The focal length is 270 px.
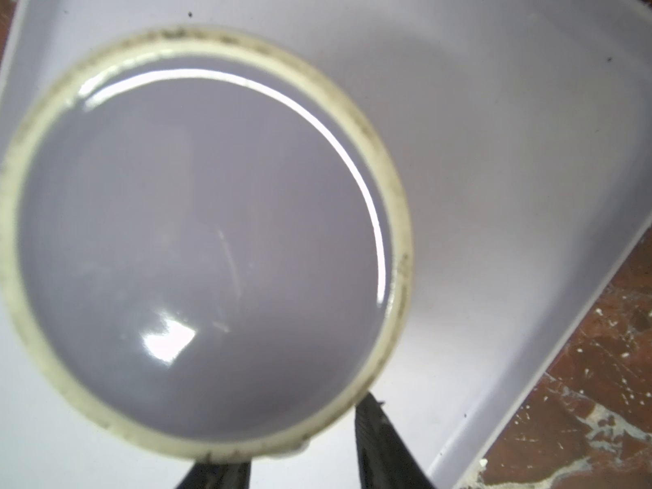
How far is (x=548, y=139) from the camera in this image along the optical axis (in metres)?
0.14

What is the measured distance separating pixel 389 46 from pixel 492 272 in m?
0.11

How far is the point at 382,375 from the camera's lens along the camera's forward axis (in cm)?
15.2

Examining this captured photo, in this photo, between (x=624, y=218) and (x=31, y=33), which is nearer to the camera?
(x=31, y=33)

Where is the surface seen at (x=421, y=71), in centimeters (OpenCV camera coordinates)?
(4.1, -7.1, 12.6)

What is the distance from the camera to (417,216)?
5.42 inches

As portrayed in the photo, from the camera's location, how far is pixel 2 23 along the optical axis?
0.11 metres

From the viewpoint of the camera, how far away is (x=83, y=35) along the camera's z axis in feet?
0.36

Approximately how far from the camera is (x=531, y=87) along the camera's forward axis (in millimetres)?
132

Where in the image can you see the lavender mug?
(194, 233)

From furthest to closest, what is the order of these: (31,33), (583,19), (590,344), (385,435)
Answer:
(590,344)
(583,19)
(31,33)
(385,435)

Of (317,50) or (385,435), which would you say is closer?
(385,435)

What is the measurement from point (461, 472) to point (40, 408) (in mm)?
236

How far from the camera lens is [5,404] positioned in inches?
5.26

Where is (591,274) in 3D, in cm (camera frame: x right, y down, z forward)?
(12.8, 1.4, 14.6)

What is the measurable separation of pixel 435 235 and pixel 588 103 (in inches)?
3.34

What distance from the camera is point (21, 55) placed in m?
0.10

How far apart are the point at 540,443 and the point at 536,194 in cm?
13.8
